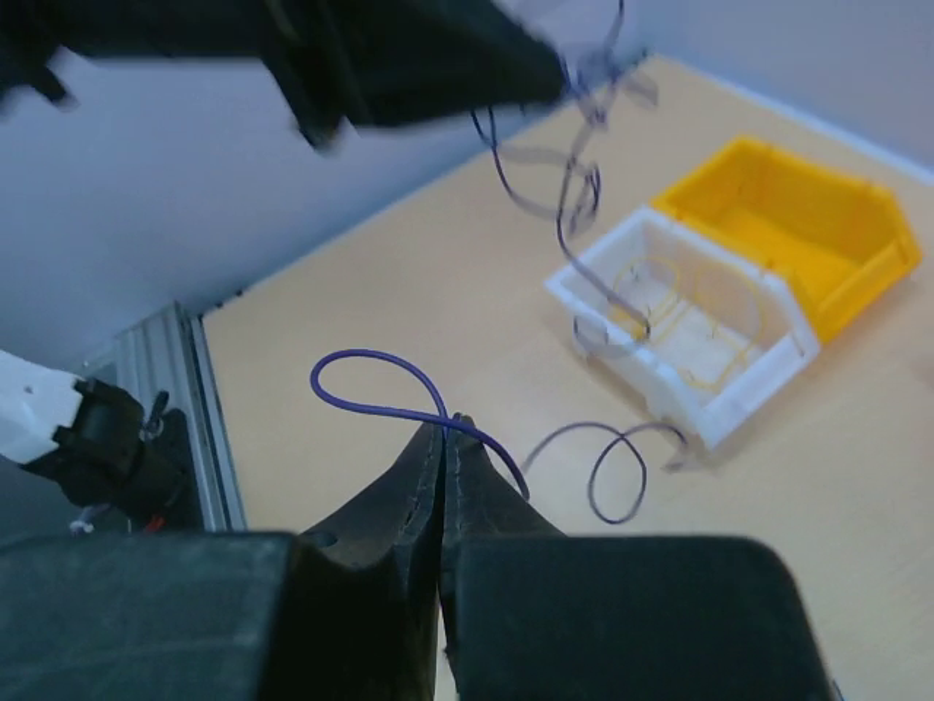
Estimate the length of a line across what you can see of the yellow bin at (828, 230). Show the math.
Real size: about 18.4 cm
Edge pixels: (716, 155), (885, 289)
Apparent size = sqrt((885 - 716)^2 + (289 - 155)^2) = 216 px
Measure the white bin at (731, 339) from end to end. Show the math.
Real size: about 18.7 cm
Edge pixels: (608, 234), (761, 405)
Apparent size = sqrt((761 - 608)^2 + (405 - 234)^2) = 229 px
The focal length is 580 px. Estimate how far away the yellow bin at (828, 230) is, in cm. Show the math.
Depth = focal length * real size / apparent size = 580 * 18.4 / 216 = 49.4 cm
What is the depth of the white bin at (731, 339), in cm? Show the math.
Depth = focal length * real size / apparent size = 580 * 18.7 / 229 = 47.4 cm
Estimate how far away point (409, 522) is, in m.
0.081
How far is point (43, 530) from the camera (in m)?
0.596
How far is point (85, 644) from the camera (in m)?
0.030
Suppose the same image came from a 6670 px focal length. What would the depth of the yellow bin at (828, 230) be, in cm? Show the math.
Depth = focal length * real size / apparent size = 6670 * 18.4 / 216 = 568.2 cm
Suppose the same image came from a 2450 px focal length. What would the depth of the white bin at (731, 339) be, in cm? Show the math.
Depth = focal length * real size / apparent size = 2450 * 18.7 / 229 = 200.1 cm
